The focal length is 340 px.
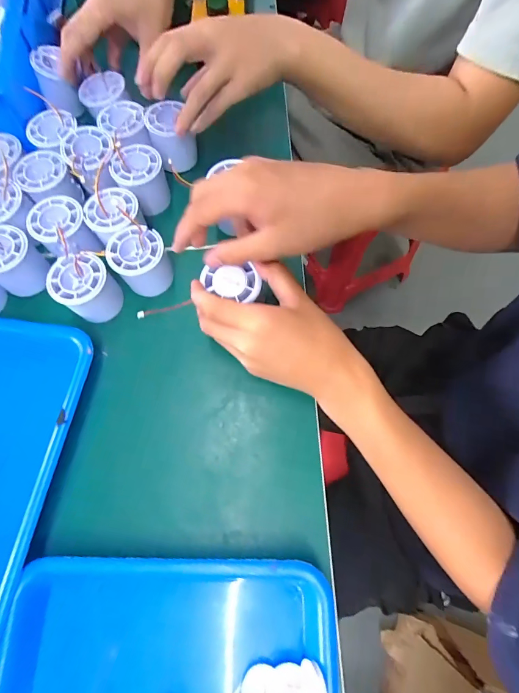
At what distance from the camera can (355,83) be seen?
0.379m

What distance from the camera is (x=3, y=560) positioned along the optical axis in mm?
309

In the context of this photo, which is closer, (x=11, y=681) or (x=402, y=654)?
(x=11, y=681)

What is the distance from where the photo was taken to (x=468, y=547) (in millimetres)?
264

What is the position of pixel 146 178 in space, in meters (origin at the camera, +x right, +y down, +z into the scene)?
(-0.120, -0.178, 0.366)

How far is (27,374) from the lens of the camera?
351 mm

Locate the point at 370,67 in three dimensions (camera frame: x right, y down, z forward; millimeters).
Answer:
(120, -303, 373)

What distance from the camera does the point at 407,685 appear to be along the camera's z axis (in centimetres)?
70.3

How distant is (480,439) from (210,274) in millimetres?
296

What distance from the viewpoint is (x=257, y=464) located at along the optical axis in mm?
323

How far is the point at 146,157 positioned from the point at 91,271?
0.145 meters

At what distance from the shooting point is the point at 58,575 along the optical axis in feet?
0.900

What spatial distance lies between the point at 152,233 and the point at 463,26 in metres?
0.469

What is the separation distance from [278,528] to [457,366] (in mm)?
274

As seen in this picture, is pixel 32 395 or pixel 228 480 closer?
pixel 228 480

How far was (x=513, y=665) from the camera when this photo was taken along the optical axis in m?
0.249

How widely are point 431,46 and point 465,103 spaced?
0.146 metres

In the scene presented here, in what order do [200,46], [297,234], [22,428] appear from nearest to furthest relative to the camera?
[297,234]
[200,46]
[22,428]

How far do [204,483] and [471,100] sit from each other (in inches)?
19.47

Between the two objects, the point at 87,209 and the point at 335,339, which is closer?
the point at 335,339

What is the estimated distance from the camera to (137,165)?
0.377 metres

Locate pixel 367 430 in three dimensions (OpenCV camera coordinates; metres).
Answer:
(0.088, 0.068, 0.279)

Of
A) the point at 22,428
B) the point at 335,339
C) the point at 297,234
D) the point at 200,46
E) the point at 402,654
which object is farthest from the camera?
the point at 402,654
